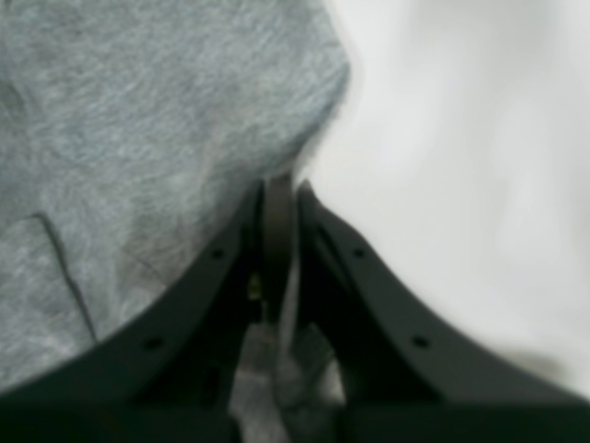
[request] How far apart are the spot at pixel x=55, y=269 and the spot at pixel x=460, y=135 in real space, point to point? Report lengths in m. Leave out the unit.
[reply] 0.177
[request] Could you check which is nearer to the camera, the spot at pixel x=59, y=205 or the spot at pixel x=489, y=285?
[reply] spot at pixel x=489, y=285
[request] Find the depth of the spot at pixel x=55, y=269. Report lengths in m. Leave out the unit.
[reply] 0.149
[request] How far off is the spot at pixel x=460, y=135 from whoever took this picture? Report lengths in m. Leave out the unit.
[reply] 0.122
